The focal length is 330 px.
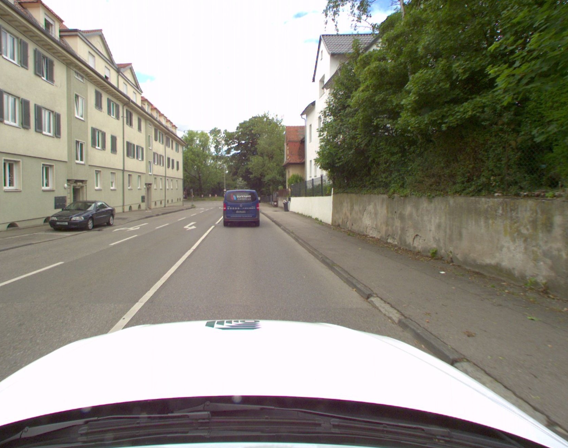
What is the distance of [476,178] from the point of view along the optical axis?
281 inches

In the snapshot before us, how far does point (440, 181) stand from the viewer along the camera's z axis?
8.14 meters

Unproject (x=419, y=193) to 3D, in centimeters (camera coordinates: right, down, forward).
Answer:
(324, -79, 886)

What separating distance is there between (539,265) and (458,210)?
199 centimetres

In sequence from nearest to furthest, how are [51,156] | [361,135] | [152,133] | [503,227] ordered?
[503,227]
[361,135]
[51,156]
[152,133]

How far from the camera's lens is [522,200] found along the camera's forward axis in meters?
5.91

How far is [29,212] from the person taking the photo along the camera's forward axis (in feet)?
47.8

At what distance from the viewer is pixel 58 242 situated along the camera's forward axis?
36.0ft

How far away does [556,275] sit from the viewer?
17.8 feet

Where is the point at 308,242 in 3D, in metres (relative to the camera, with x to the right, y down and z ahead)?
(0.67, 0.54, 10.73)

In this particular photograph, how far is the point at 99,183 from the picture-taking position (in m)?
22.8

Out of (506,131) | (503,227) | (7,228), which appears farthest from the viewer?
(7,228)

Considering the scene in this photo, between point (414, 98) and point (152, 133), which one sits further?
point (152, 133)

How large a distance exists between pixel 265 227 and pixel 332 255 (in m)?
8.42

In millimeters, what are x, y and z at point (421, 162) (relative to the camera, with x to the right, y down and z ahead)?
(3327, -1574, 8929)

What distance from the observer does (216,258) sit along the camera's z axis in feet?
26.7

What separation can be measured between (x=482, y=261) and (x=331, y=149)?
6607 millimetres

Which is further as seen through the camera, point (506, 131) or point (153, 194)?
point (153, 194)

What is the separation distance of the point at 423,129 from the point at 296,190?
21.0 metres

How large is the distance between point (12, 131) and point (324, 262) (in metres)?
15.1

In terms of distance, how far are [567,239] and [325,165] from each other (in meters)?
9.46

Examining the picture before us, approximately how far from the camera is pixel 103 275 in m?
6.26

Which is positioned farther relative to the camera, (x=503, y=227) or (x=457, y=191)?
(x=457, y=191)
